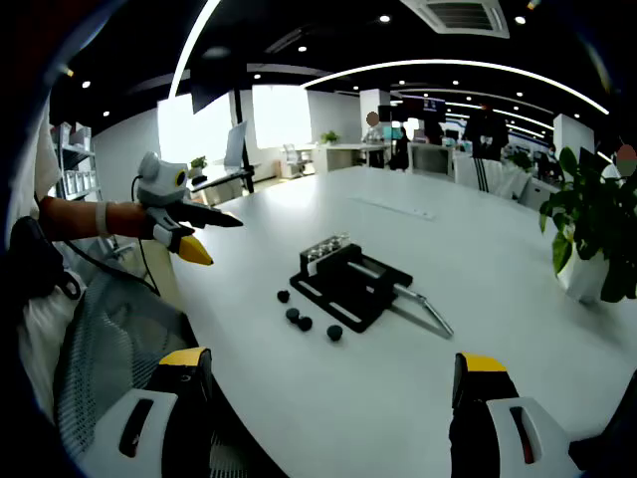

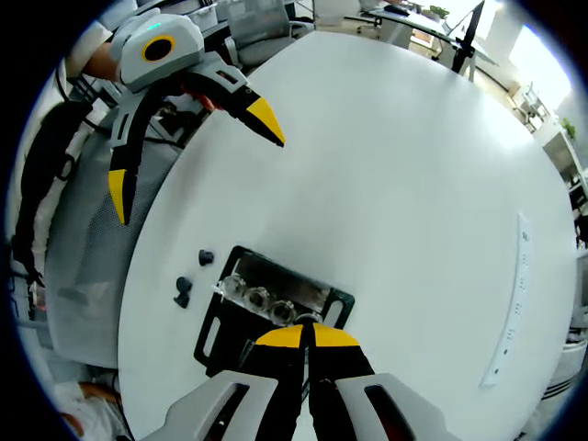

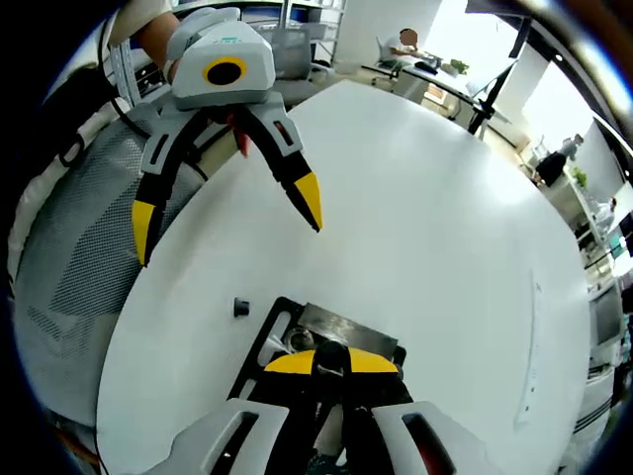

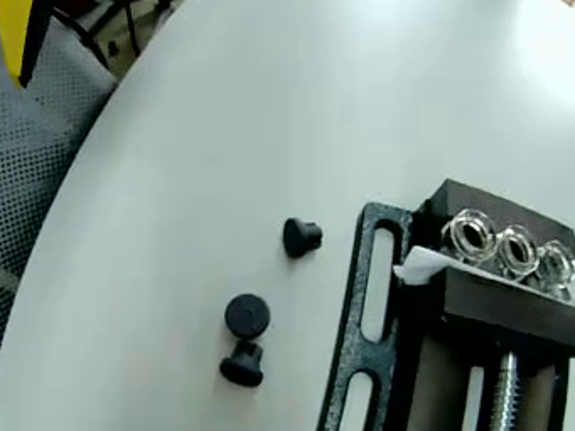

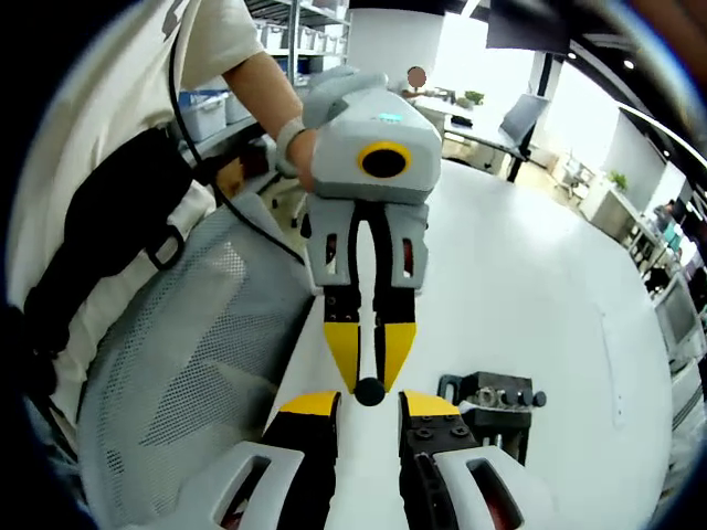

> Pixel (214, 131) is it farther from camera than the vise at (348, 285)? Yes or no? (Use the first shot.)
Yes
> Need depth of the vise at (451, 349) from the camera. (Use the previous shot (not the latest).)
Around 126 mm
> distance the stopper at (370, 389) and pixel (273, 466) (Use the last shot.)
Around 80 mm
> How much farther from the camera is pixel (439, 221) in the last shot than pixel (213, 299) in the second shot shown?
244 mm
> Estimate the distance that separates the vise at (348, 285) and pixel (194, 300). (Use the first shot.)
Around 265 mm
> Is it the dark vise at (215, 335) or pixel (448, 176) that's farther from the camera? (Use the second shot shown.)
Pixel (448, 176)
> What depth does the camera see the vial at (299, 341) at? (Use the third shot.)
Around 141 mm
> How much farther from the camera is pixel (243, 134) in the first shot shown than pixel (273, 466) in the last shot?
809 mm
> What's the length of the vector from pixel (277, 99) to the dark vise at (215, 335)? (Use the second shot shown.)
Around 353 mm
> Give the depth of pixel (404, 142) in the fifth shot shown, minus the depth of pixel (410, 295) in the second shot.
-88 mm
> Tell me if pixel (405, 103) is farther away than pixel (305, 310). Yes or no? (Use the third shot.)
Yes
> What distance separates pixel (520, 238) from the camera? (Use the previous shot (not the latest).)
Around 128 mm
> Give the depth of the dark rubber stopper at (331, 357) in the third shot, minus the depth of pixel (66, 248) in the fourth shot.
-48 mm
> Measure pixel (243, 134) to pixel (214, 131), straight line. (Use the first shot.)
Around 3775 mm
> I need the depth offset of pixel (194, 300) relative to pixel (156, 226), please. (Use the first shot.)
Around 128 mm
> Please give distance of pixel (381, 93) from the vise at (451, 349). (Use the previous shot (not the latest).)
Around 172 mm
